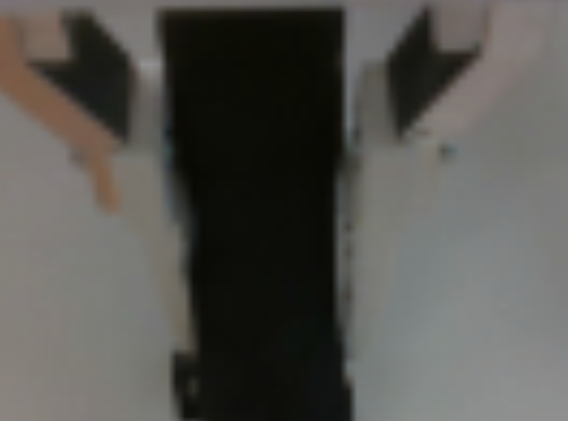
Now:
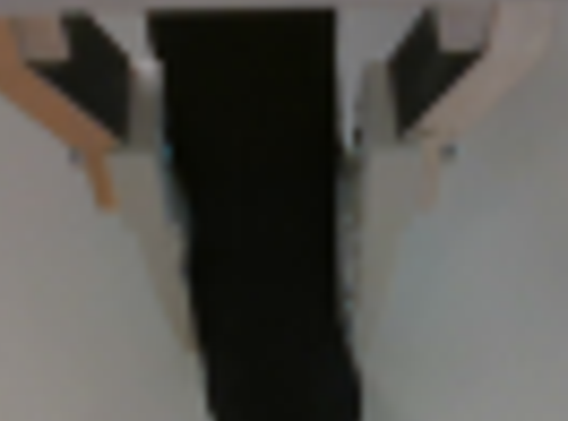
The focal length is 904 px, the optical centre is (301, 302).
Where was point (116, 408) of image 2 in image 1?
out of view
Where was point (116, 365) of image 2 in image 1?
out of view
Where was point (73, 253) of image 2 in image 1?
out of view
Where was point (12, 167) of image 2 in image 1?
out of view
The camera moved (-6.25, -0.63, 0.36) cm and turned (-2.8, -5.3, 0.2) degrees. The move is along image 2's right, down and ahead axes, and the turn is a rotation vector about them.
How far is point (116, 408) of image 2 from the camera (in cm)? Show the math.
In image 1: out of view, so can't triangulate
Depth ≈ 26.7 cm
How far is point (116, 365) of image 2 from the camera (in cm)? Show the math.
In image 1: out of view, so can't triangulate
Depth ≈ 25.8 cm
